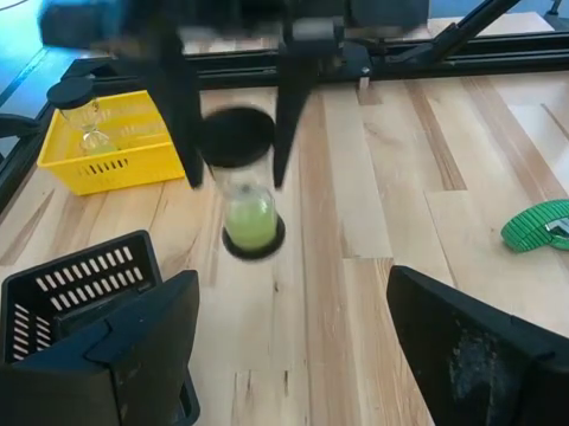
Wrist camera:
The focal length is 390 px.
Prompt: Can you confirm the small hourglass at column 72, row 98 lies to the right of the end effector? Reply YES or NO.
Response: NO

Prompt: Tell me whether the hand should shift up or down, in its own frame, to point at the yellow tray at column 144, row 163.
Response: down

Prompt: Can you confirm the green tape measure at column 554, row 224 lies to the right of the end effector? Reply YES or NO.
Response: YES

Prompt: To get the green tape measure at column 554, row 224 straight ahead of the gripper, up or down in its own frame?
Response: down

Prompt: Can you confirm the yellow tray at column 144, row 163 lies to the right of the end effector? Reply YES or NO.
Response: NO

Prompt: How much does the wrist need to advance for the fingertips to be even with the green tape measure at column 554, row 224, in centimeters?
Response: 21.5cm

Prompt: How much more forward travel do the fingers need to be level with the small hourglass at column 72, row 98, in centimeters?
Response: 28.8cm

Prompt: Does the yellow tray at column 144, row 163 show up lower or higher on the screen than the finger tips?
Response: higher

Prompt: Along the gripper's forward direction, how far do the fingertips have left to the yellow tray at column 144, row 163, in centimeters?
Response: 29.5cm

